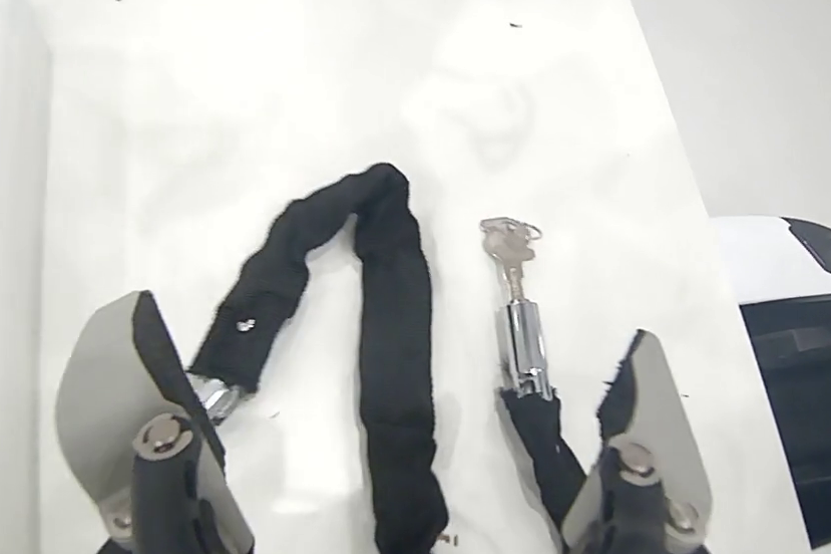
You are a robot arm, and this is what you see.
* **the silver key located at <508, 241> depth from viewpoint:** 260 mm
